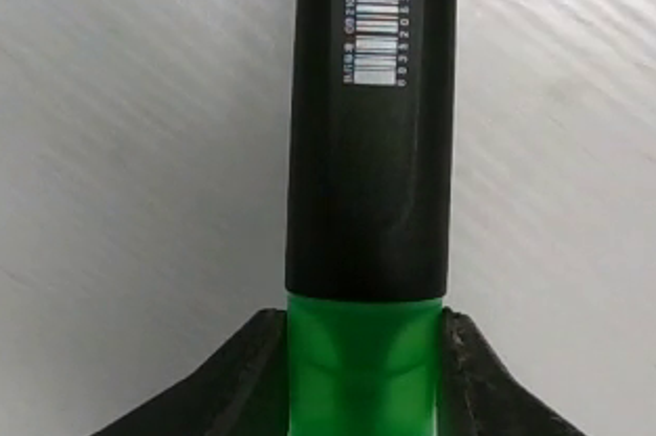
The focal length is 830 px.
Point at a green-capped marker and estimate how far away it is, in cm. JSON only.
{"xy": [374, 61], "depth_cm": 12.6}
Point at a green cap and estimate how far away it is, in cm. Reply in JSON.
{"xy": [363, 365], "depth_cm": 13.3}
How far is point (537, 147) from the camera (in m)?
0.185
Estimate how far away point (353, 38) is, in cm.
12.5
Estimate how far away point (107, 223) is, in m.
0.186
